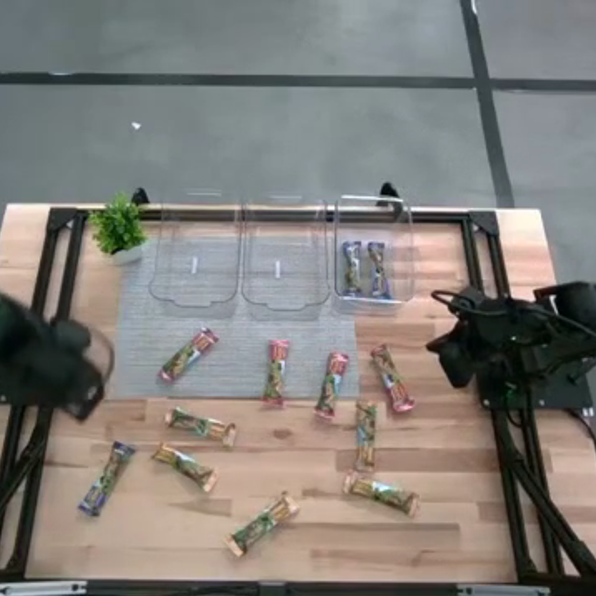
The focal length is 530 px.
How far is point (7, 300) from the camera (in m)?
0.624
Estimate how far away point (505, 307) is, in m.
0.709
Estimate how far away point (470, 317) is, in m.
0.778
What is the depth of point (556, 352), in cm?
89.0
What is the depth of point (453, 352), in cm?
78.6
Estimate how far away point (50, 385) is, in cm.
64.4
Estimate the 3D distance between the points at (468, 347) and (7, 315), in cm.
65.0
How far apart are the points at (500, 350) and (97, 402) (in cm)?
59.7
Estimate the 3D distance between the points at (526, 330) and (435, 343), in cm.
19.2
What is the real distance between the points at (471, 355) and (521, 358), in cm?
13.5
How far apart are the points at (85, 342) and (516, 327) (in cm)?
60.0
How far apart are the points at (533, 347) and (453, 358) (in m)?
0.113
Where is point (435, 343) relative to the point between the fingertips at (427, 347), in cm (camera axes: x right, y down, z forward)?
0.5, -0.8, -2.7
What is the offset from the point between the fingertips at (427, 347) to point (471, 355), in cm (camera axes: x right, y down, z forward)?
4.6, 0.6, -7.9
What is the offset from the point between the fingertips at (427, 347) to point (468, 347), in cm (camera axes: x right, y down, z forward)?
3.6, -0.8, -9.0
